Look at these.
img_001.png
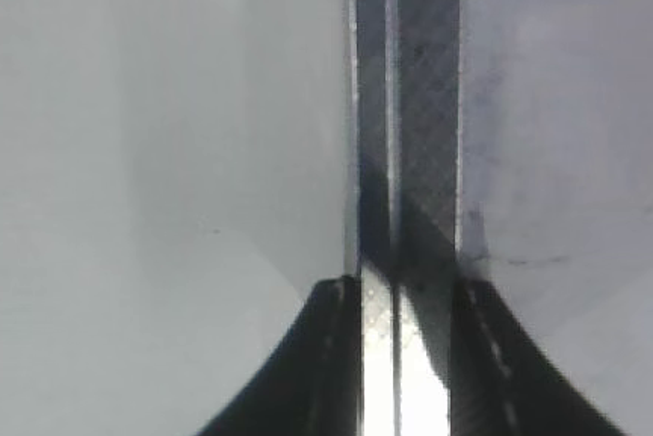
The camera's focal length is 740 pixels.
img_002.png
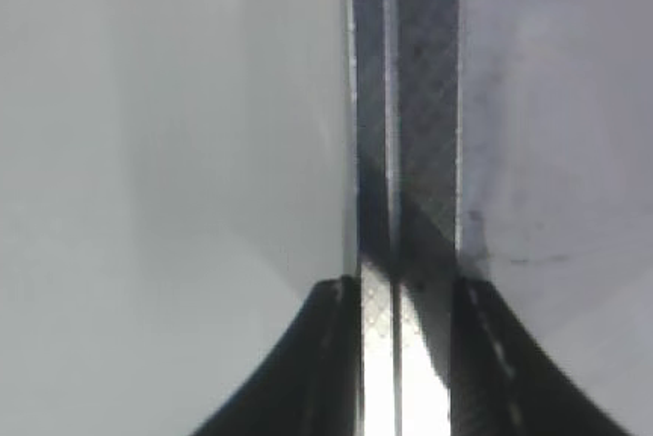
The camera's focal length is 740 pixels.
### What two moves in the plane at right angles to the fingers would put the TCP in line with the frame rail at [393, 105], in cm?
0.2 cm left and 3.8 cm up, then it's aligned.

